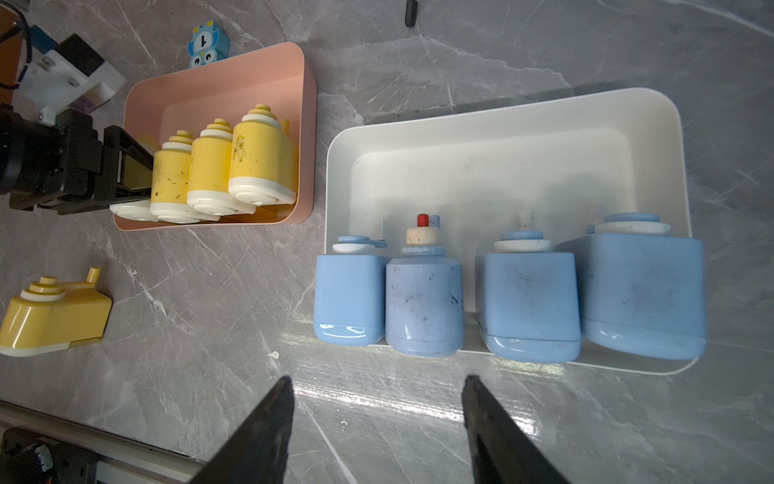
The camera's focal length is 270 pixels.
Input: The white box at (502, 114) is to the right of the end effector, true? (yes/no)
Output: yes
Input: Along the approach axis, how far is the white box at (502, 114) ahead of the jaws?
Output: about 0.183 m
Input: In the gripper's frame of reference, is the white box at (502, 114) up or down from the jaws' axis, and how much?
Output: up: 0.072 m
